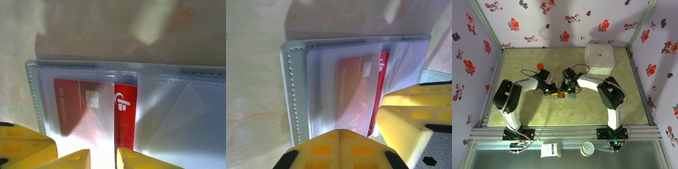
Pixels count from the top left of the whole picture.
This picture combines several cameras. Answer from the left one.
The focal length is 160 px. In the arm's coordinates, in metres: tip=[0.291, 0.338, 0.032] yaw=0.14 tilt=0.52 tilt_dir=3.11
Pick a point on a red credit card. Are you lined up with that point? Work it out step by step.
Red credit card: at (125, 114)
Going straight down, the gripper lands at: (111, 145)
Gap right in the picture ≈ 0.008 m
Gap up in the picture ≈ 0.024 m
Picture right, in the arm's axes = (cos(yaw), sin(yaw)) = (cos(0.14), sin(0.14)) = (0.990, 0.140)
Picture up, in the arm's axes = (-sin(yaw), cos(yaw)) = (-0.140, 0.990)
Move = gap right × picture right + gap up × picture up = 0.008 × (0.990, 0.140) + 0.024 × (-0.140, 0.990) = (0.005, 0.025) m
New position = tip + move = (0.291, 0.338) + (0.005, 0.025) = (0.296, 0.363) m
Length of the move = √(0.005² + 0.025²) = 0.025 m
Lined up (within 0.02 m)? 0.025 ≥ 0.02, so no
